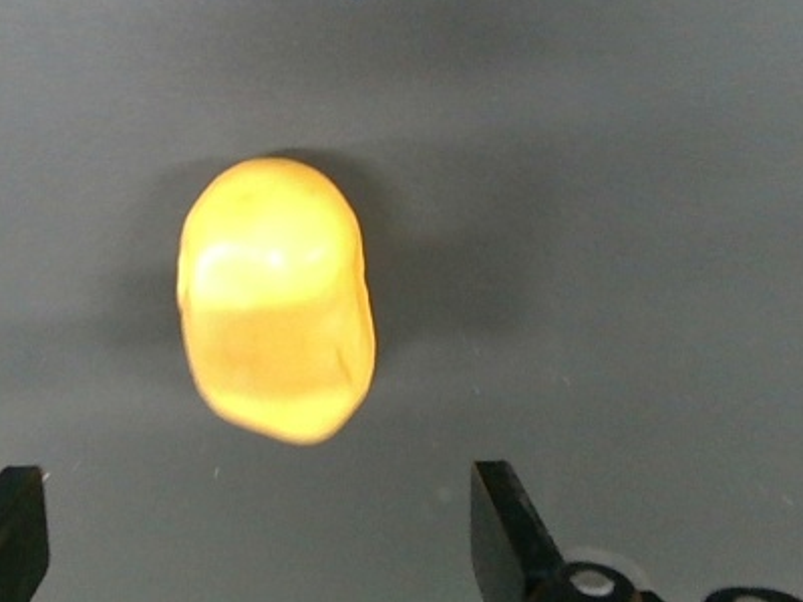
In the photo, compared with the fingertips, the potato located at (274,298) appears higher.
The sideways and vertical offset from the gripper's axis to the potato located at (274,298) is 1 millimeter right and 39 millimeters up.
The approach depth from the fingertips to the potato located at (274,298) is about 44 millimeters.
